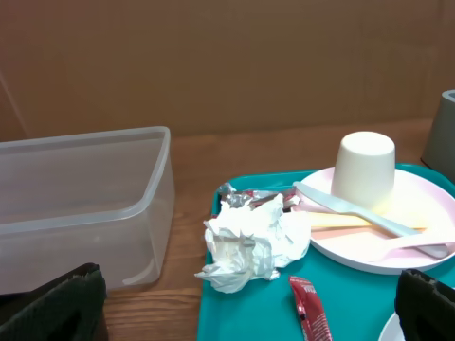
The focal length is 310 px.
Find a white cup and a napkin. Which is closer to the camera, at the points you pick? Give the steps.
White cup: pixel (365, 167), depth ≈ 32.7 cm
Napkin: pixel (257, 238), depth ≈ 26.4 cm
Compare the depths: 26.4 < 32.7
Closer: napkin
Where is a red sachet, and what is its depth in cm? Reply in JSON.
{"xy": [310, 309], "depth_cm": 24.5}
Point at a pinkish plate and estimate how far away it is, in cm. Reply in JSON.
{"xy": [426, 207], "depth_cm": 36.3}
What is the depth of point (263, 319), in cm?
26.1
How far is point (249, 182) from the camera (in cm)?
43.3
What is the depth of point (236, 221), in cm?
27.8
